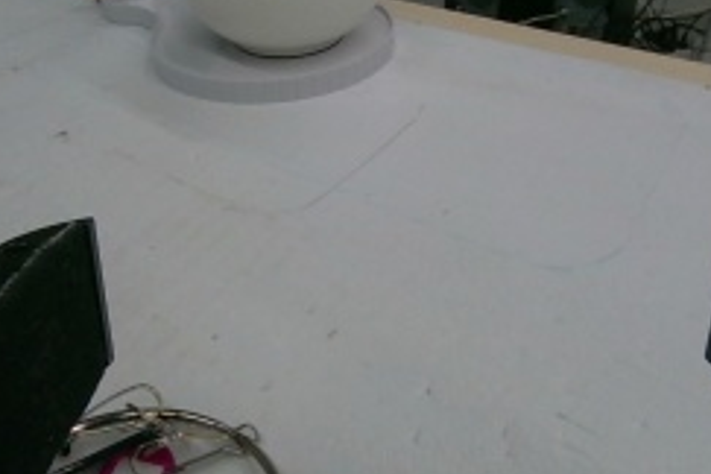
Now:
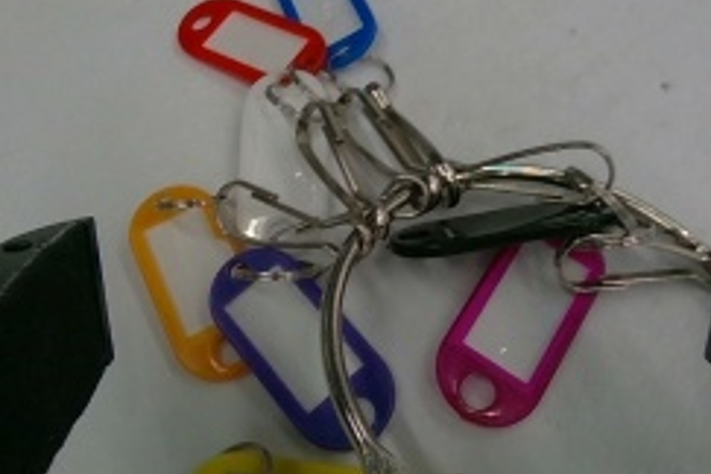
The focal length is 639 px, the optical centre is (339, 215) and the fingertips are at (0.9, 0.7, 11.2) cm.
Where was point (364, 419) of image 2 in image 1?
out of view
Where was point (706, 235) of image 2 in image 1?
[240, 422]
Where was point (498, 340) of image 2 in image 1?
out of view
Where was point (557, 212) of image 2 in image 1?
[130, 434]
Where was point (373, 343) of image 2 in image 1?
out of view
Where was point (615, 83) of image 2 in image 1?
[182, 343]
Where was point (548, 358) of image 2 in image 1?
out of view
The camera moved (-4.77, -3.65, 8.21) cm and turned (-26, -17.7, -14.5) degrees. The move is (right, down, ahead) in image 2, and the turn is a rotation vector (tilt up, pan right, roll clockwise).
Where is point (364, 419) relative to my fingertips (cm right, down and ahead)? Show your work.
Match in image 1: out of view, so can't triangulate
Depth ~ 11.8 cm
Right of the camera = (x - centre x) * depth / focal length = (364 - 339) * 11.8 / 639 = 0.5 cm
Down from the camera = (y - centre y) * depth / focal length = (419 - 215) * 11.8 / 639 = 3.8 cm
From the fingertips = (right, down, depth) - fingertips = (0.5, 3.8, 11.8) - (0.9, 0.7, 11.2) = (-0.4, 3.1, 0.6) cm
Would closing now pinch that exact spot? no
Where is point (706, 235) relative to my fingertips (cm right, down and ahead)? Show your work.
Match in image 1: (240, 422)
Lens distortion: small
Without the rotation = (240, 422) rotated by (26, 17.7, 14.5) degrees = (430, 120)
Shift in x = 430 - 706 = -276 px
Pixels from centre = 430 - 339 = 91 px
Depth = (focal length * move right - pixels from centre * move ahead) / shift = (639 * (-4.77) - 91 * 8.21) / (-276) = (-3048.03 - 747.11) / (-276) = -3795.14 / (-276) = 13.8 cm
Right of the camera = (x - centre x) * depth / focal length = (706 - 339) * 13.8 / 639 = 7.9 cm
Down from the camera = (y - centre y) * depth / focal length = (235 - 215) * 13.8 / 639 = 0.4 cm
From the fingertips = (right, down, depth) - fingertips = (7.9, 0.4, 13.8) - (0.9, 0.7, 11.2) = (7.0, -0.3, 2.6) cm
Would closing now pinch that exact spot? no
